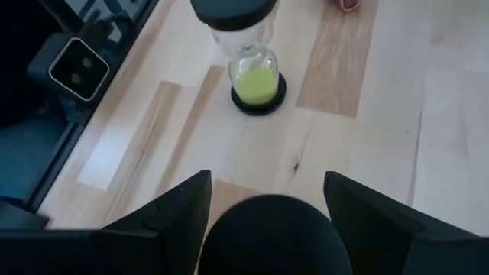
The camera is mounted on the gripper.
Depth aside, aligning with the black top cap needs a move of 1.7 centimetres to the left and 6.9 centimetres up.
Moving straight along its axis, the tool tip reaches the level of the black top cap after 3.3 centimetres.
